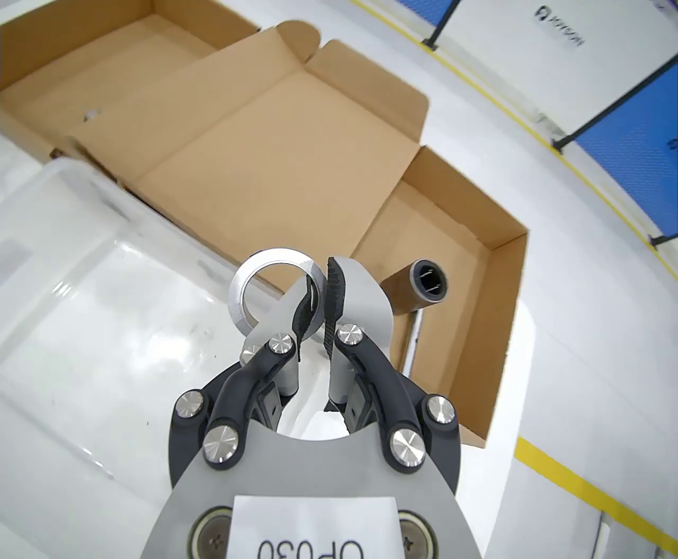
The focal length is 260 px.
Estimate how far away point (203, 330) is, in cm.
25.9
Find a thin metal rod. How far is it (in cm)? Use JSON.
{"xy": [408, 361], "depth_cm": 29.8}
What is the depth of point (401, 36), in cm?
189.7
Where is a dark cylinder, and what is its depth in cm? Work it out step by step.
Position in the image: (417, 286)
Opposite edges: (406, 266), (425, 306)
Span in pixels = √((425 - 406)² + (306 - 266)²) = 44 px
Real span ≈ 4.8 cm
Distance = focal length · real span / span in pixels = 260 · 4.8 / 44 = 28.4 cm
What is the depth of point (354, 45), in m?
1.675
